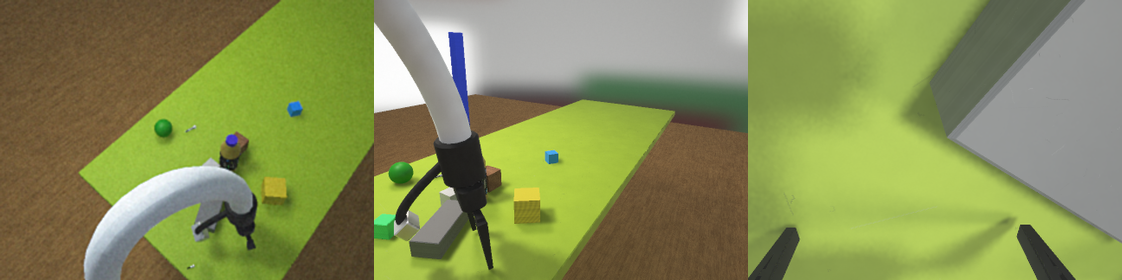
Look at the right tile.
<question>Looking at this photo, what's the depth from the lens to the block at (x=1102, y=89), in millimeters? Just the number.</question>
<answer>56</answer>
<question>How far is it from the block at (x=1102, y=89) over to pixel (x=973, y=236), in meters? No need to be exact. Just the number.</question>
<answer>0.10</answer>
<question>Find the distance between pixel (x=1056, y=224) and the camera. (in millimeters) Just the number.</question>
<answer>136</answer>
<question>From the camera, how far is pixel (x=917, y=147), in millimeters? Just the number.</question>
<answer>99</answer>
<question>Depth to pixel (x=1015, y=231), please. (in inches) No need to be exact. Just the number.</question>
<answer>5</answer>
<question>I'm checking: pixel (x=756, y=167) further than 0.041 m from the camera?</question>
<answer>Yes.</answer>
